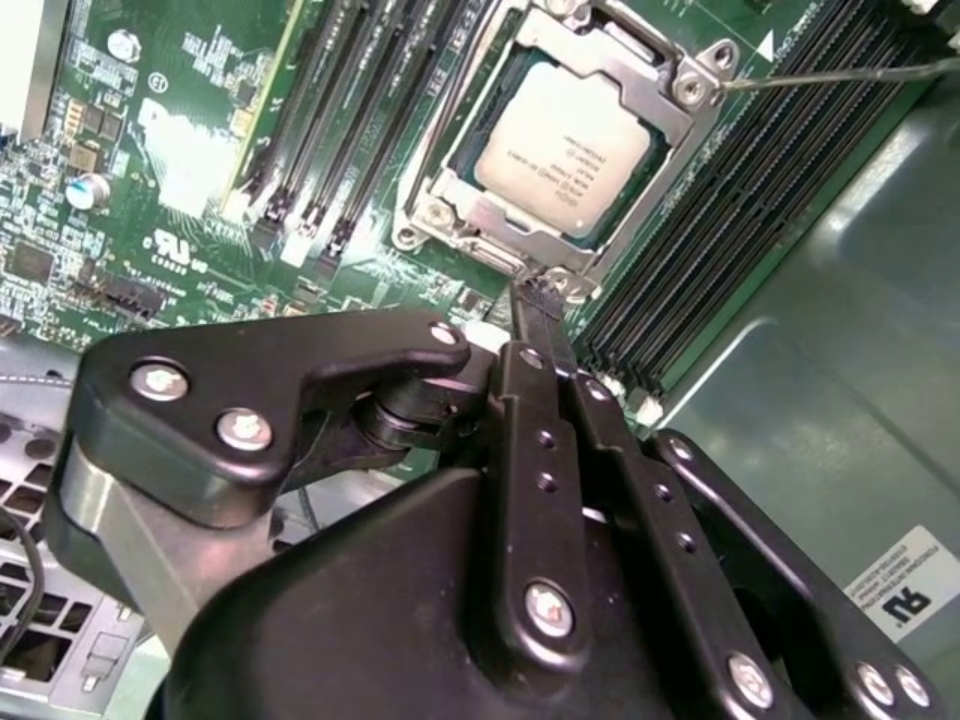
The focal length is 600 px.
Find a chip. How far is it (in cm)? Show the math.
Pixel: (564, 149)
Opposite edges: (528, 211), (605, 79)
Apparent size = √((605 - 528)² + (211 - 79)²) = 153 px
True size ≈ 4.3 cm
Distance = focal length · true size / apparent size = 600 · 4.3 / 153 = 16.9 cm
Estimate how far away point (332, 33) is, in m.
0.161
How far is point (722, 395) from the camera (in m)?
0.212
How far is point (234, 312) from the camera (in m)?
0.205
